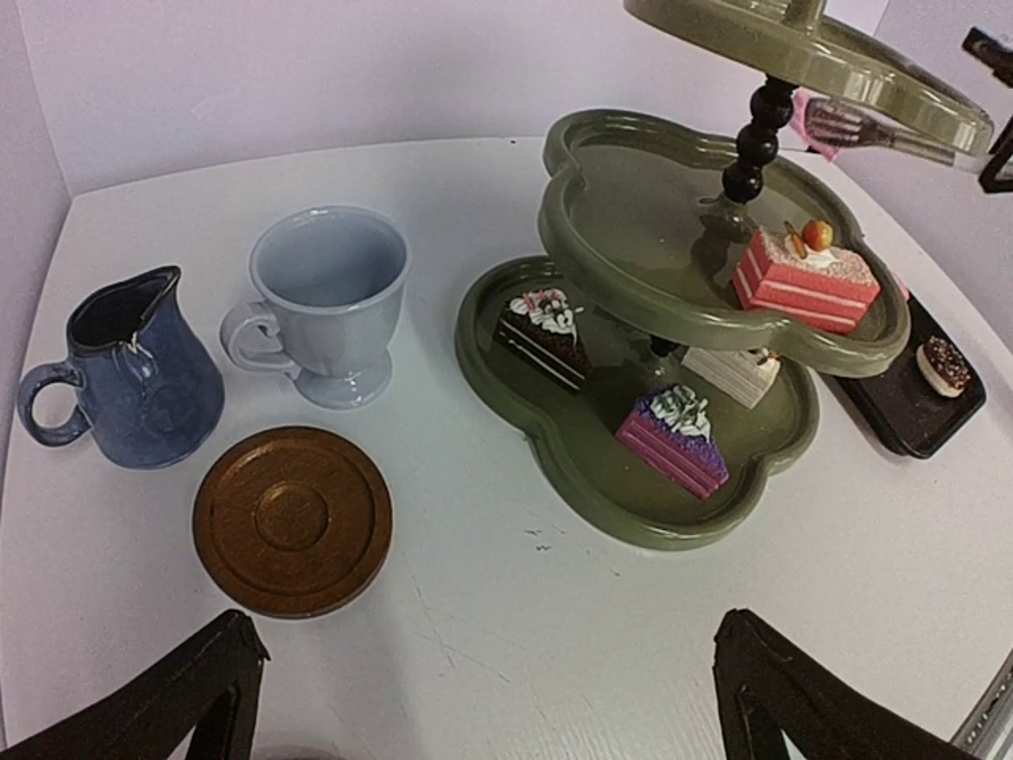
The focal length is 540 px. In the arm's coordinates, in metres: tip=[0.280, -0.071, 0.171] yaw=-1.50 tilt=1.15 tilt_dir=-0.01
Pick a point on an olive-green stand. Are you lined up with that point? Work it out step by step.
Olive-green stand: at (586, 459)
Spot straight below the gripper: (433, 709)
Offset right in the picture ≈ 0.084 m
Offset up in the picture ≈ 0.144 m
Picture right, in the arm's axes = (cos(yaw), sin(yaw)) = (cos(-1.50), sin(-1.50)) = (0.071, -0.997)
Picture up, in the arm's axes = (-sin(yaw), cos(yaw)) = (0.997, 0.071)
Move = offset right * picture right + offset up * picture up = 0.084 * (0.071, -0.997) + 0.144 * (0.997, 0.071) = (0.150, -0.074) m
New position = tip + move = (0.280, -0.071) + (0.150, -0.074) = (0.430, -0.145) m
Distance to move = sqrt(0.150^2 + (-0.074)^2) = 0.167 m
Lined up (within 0.02 m)? 0.167 >= 0.02, so no
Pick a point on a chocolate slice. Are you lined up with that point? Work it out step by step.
Chocolate slice: at (542, 331)
Spot straight below the gripper: (433, 709)
Offset right in the picture ≈ 0.056 m
Offset up in the picture ≈ 0.221 m
Picture right, in the arm's axes = (cos(yaw), sin(yaw)) = (cos(-1.50), sin(-1.50)) = (0.071, -0.997)
Picture up, in the arm's axes = (-sin(yaw), cos(yaw)) = (0.997, 0.071)
Move = offset right * picture right + offset up * picture up = 0.056 * (0.071, -0.997) + 0.221 * (0.997, 0.071) = (0.224, -0.040) m
New position = tip + move = (0.280, -0.071) + (0.224, -0.040) = (0.504, -0.111) m
Distance to move = sqrt(0.224^2 + (-0.040)^2) = 0.228 m
Lined up (within 0.02 m)? 0.228 >= 0.02, so no
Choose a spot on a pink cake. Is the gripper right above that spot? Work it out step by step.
Pink cake: at (800, 269)
Spot straight below the gripper: (433, 709)
Offset right in the picture ≈ 0.132 m
Offset up in the picture ≈ 0.141 m
Picture right, in the arm's axes = (cos(yaw), sin(yaw)) = (cos(-1.50), sin(-1.50)) = (0.071, -0.997)
Picture up, in the arm's axes = (-sin(yaw), cos(yaw)) = (0.997, 0.071)
Move = offset right * picture right + offset up * picture up = 0.132 * (0.071, -0.997) + 0.141 * (0.997, 0.071) = (0.150, -0.122) m
New position = tip + move = (0.280, -0.071) + (0.150, -0.122) = (0.430, -0.193) m
Distance to move = sqrt(0.150^2 + (-0.122)^2) = 0.193 m
Lined up (within 0.02 m)? 0.193 >= 0.02, so no
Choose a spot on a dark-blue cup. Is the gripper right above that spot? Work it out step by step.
Dark-blue cup: at (125, 382)
Spot straight below the gripper: (433, 709)
Offset right in the picture ≈ -0.173 m
Offset up in the picture ≈ 0.129 m
Picture right, in the arm's axes = (cos(yaw), sin(yaw)) = (cos(-1.50), sin(-1.50)) = (0.071, -0.997)
Picture up, in the arm's axes = (-sin(yaw), cos(yaw)) = (0.997, 0.071)
Move = offset right * picture right + offset up * picture up = -0.173 * (0.071, -0.997) + 0.129 * (0.997, 0.071) = (0.116, 0.182) m
New position = tip + move = (0.280, -0.071) + (0.116, 0.182) = (0.396, 0.111) m
Distance to move = sqrt(0.116^2 + 0.182^2) = 0.216 m
Lined up (within 0.02 m)? 0.216 >= 0.02, so no
